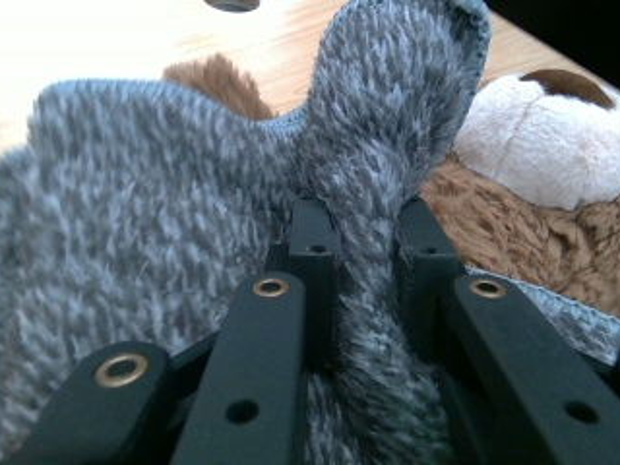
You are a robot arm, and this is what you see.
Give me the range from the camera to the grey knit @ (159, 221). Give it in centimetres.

11 centimetres

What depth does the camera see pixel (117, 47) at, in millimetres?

304 millimetres

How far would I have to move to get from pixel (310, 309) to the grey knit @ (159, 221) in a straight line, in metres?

0.05 metres

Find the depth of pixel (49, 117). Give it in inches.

4 inches

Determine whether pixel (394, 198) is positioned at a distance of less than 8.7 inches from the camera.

yes

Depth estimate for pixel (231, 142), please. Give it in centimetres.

12 centimetres

